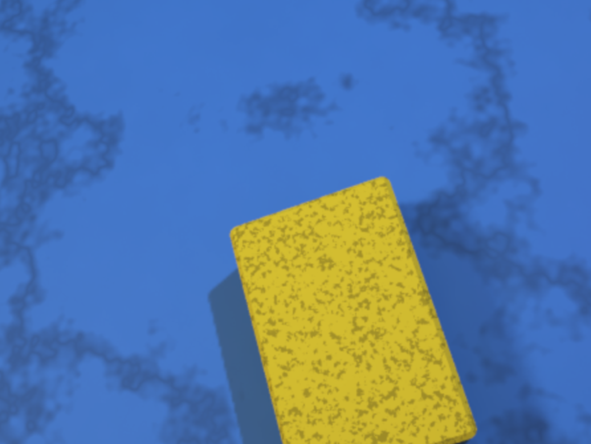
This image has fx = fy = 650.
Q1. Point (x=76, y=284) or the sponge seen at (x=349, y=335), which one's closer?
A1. sponge seen at (x=349, y=335)

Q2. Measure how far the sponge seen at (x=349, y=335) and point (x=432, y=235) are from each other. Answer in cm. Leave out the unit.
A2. 6.6

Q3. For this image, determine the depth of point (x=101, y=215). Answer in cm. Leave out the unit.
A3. 31.0

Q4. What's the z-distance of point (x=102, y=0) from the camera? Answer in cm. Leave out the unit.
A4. 35.3

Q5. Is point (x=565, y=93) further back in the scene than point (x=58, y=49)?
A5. No

